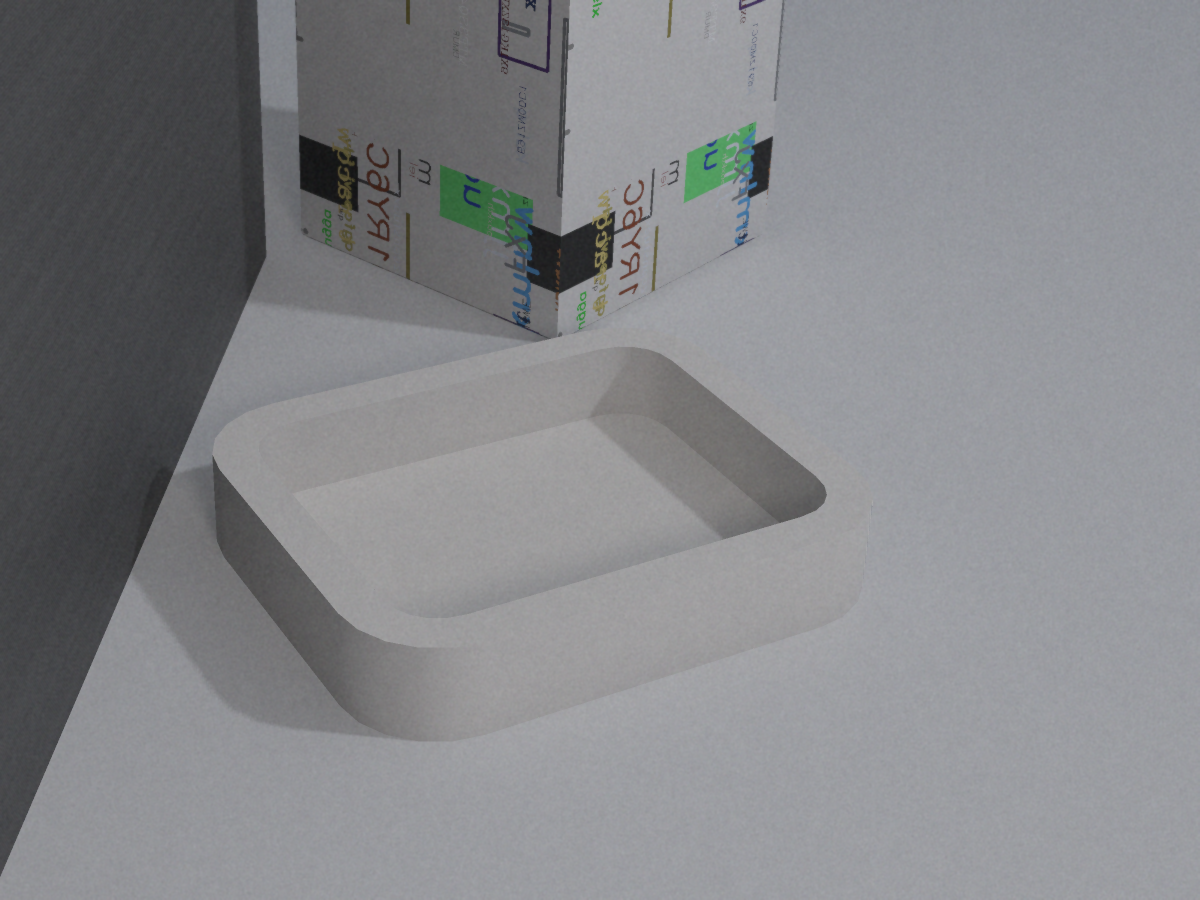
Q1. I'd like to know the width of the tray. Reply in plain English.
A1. The true width of the tray is 97 millimeters.

